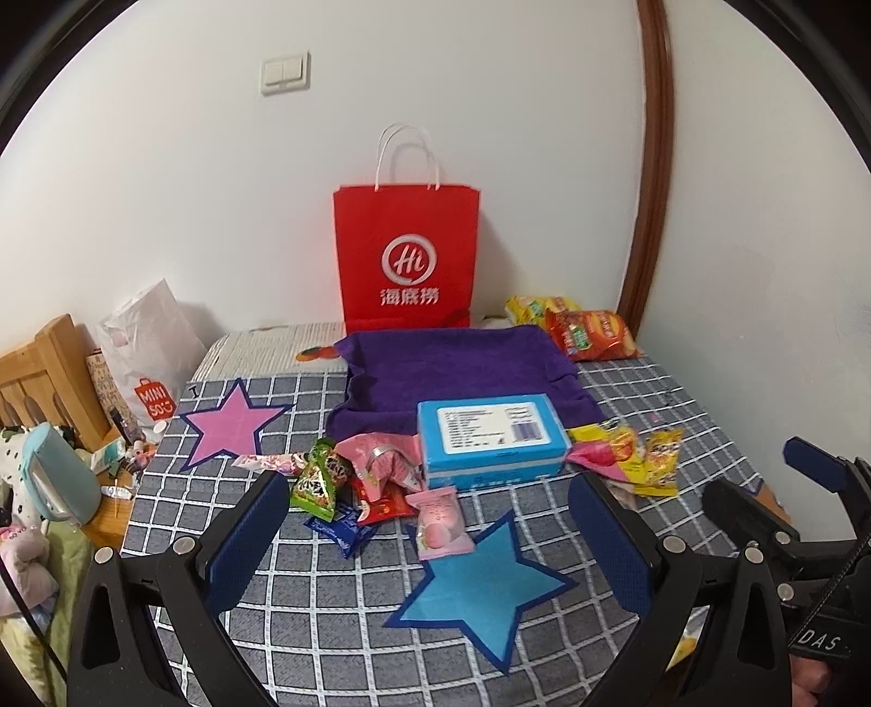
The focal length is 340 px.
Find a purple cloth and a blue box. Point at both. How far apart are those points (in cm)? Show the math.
Purple cloth: at (397, 369), depth ≈ 51.7 cm
Blue box: at (479, 442), depth ≈ 33.0 cm
Offset in the image plane ≈ 12.6 cm
Depth offset = 51.7 − 33.0 = 18.7 cm
Distance = √(offset in the image plane² + depth offset²) = √(12.6² + 18.7²) = 22.5 cm
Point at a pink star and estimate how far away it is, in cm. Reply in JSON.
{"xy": [228, 428], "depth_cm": 39.8}
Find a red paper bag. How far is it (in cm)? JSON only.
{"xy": [406, 241], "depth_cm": 48.2}
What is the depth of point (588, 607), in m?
0.226
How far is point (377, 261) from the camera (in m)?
0.496
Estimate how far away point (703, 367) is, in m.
0.553
